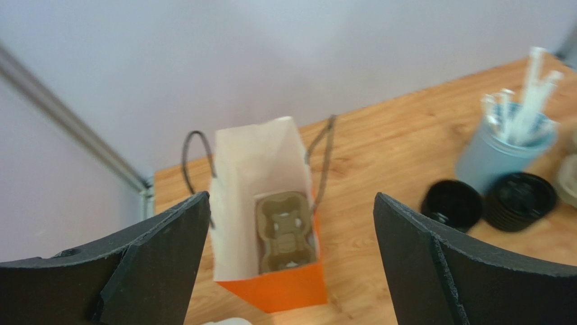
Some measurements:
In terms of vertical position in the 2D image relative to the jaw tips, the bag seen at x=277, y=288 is further down.
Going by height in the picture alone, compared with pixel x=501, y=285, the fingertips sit higher.
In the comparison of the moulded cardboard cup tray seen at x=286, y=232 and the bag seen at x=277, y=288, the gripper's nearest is the bag.
